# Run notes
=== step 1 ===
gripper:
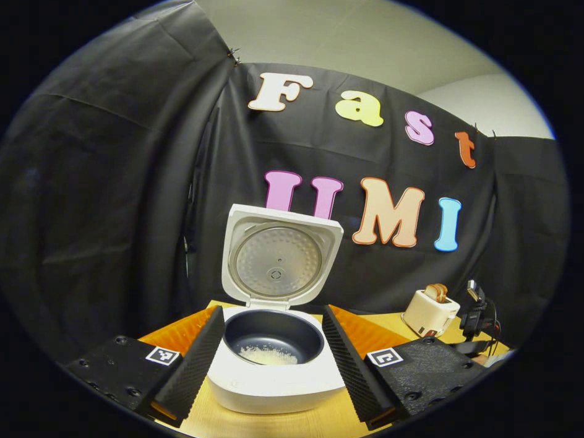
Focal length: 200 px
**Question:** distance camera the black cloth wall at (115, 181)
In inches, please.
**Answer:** approx. 12.6 inches

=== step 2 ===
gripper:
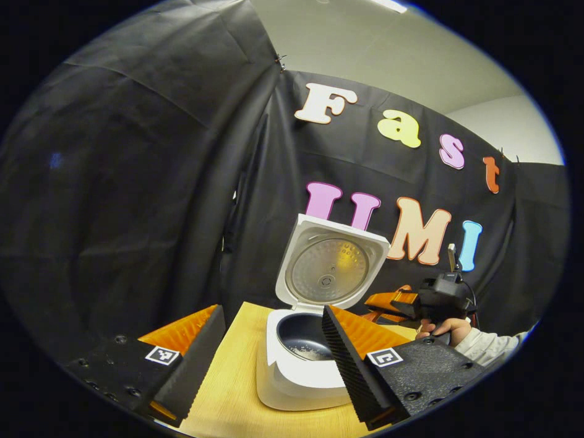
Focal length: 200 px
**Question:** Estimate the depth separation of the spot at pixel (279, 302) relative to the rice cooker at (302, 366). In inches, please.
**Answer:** approx. 23.5 inches

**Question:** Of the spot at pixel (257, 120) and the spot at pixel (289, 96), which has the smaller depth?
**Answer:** the spot at pixel (257, 120)

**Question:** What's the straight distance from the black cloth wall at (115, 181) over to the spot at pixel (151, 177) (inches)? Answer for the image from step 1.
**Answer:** approx. 5.9 inches

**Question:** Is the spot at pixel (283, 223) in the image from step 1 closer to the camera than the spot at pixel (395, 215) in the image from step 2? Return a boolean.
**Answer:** true

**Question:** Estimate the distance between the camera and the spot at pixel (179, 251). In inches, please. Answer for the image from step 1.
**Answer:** approx. 25.3 inches

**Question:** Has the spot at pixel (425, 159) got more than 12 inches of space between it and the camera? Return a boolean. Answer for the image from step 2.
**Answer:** true

